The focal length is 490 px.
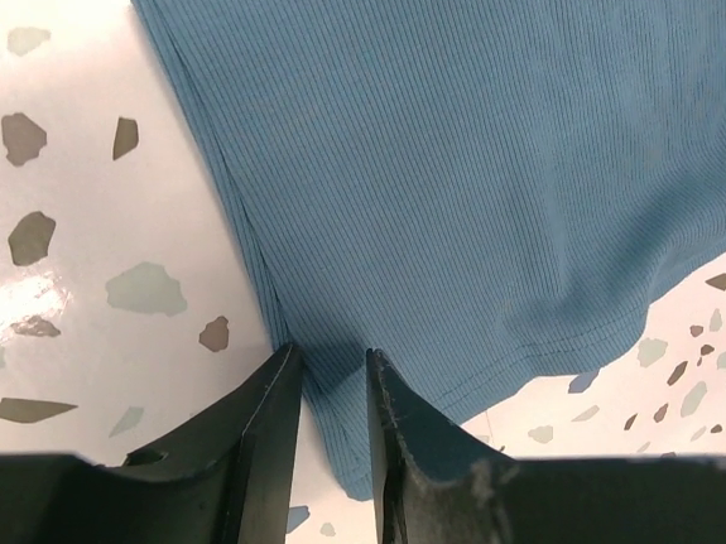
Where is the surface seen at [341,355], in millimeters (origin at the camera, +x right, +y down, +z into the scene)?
(-7, 27, 158)

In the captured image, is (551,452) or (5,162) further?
(551,452)

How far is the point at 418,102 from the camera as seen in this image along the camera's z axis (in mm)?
137

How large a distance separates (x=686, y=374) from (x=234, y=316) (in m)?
0.22

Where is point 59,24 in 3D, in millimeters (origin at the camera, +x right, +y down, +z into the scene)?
(-63, -52, 101)

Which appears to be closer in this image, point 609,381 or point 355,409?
point 355,409

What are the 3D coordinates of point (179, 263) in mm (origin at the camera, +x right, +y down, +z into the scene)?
(-48, -2, 128)

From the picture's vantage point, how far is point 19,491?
32 millimetres

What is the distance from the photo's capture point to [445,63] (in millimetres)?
136

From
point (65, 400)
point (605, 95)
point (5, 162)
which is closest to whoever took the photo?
point (5, 162)

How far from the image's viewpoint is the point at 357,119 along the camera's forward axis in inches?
5.22

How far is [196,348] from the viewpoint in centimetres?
13.9

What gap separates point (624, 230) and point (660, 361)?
8.1cm

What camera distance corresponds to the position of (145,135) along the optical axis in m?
0.12

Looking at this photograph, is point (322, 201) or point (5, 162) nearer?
point (5, 162)

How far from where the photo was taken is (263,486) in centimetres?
8.8

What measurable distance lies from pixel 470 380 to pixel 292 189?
9.9 cm

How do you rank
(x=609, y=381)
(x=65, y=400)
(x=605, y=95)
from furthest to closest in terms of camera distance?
1. (x=609, y=381)
2. (x=605, y=95)
3. (x=65, y=400)

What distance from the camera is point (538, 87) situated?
149 mm

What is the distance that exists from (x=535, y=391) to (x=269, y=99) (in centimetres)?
15.3

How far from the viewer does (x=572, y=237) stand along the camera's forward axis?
17.6 cm

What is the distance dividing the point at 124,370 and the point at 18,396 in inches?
1.02

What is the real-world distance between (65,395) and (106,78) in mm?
82
